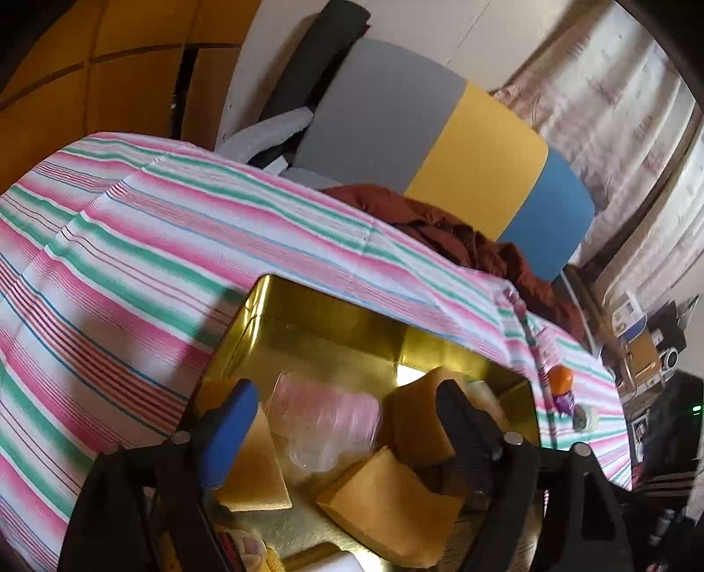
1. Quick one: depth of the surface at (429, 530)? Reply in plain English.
It's 11.5 centimetres away.
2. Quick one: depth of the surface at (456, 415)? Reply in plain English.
It's 8.9 centimetres away.
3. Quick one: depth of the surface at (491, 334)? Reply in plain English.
It's 32.8 centimetres away.
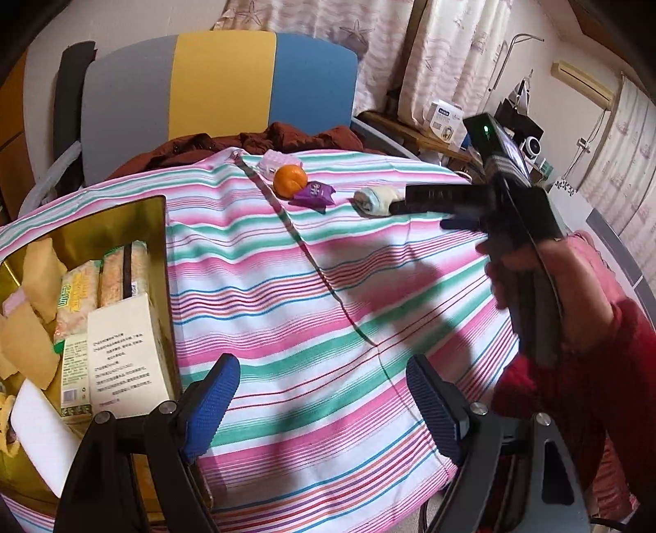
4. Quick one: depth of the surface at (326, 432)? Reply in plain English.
It's 15.5 centimetres away.
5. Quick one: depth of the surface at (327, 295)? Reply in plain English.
It's 23.7 centimetres away.
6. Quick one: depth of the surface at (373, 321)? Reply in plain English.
It's 22.8 centimetres away.
